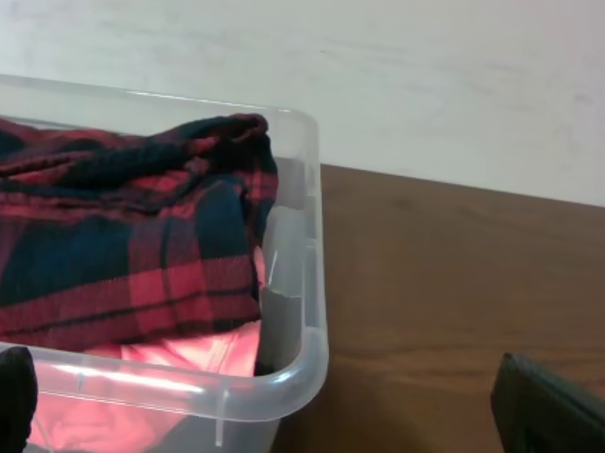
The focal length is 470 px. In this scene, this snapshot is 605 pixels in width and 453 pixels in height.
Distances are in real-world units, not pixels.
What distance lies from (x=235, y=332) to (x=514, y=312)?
1.008 ft

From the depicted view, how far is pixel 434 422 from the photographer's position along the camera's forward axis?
0.993ft

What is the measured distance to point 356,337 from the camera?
358mm

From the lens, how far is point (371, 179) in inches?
23.80

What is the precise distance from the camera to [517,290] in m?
0.440

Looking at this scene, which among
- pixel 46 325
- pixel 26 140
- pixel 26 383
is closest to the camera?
pixel 26 383

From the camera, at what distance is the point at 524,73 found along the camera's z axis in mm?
554

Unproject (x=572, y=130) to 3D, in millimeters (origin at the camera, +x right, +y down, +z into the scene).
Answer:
(324, -116, 582)

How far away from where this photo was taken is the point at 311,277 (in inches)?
7.36

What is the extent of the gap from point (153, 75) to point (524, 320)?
0.497 m

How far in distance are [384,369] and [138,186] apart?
0.695ft

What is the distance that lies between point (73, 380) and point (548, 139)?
1.978 ft

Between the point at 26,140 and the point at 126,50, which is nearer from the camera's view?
the point at 26,140

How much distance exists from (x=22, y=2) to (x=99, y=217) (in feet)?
1.676

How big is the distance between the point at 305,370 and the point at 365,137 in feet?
1.597

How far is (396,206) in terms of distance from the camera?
552mm

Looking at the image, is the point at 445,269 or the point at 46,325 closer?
the point at 46,325

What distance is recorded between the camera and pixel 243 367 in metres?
0.179

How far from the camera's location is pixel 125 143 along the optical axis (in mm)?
256

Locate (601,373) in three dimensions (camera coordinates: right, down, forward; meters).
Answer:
(0.221, 0.109, 0.364)

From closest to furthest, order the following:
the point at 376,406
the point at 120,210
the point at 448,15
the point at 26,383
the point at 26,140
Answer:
the point at 26,383 < the point at 120,210 < the point at 26,140 < the point at 376,406 < the point at 448,15

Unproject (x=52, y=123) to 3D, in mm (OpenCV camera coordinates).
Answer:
(-205, -84, 361)

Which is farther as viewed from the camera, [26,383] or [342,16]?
[342,16]
